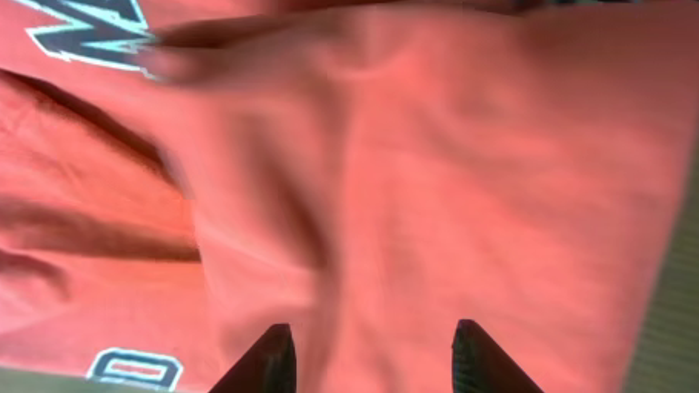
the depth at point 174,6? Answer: 16.5 centimeters
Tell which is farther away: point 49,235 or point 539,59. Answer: point 49,235
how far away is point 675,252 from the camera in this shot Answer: 17.9 centimeters
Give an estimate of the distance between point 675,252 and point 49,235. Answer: 25.1 centimeters
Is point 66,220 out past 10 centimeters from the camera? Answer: yes
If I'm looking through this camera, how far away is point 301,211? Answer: 18.2 centimeters
